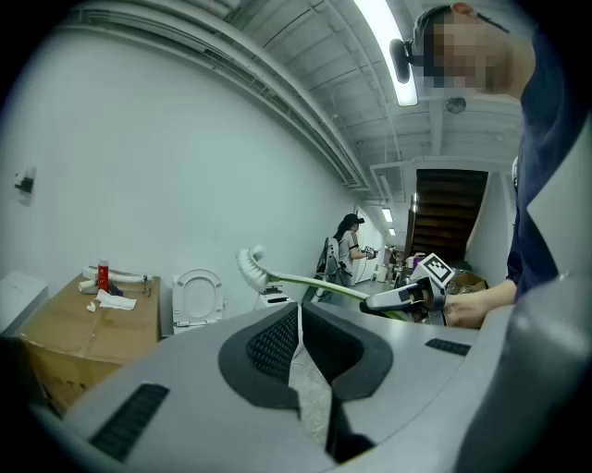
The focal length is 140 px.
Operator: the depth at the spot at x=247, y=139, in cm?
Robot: Maybe 120.7 cm.
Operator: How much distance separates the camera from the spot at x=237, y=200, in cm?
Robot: 123.2 cm or so.
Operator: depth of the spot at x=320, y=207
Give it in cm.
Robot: It's 224.8 cm away.
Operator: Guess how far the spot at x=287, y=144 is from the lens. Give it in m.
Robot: Estimated at 1.578 m.
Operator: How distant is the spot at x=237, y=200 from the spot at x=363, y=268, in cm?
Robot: About 435.0 cm, straight-line.
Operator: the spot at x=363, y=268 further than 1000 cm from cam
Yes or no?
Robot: No
